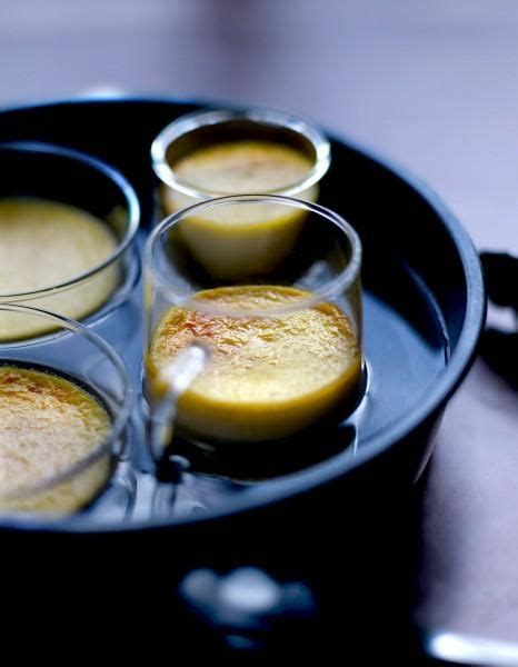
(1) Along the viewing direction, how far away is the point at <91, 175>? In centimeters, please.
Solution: 61.5
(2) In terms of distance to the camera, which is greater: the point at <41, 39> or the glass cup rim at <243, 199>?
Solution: point at <41, 39>
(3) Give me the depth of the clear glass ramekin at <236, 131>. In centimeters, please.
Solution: 62.8
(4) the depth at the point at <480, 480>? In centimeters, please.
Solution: 53.2
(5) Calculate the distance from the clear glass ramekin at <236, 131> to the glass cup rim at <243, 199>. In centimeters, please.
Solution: 8.4
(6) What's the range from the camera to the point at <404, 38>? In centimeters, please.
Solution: 81.0
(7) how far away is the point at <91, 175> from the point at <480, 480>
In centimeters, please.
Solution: 19.9
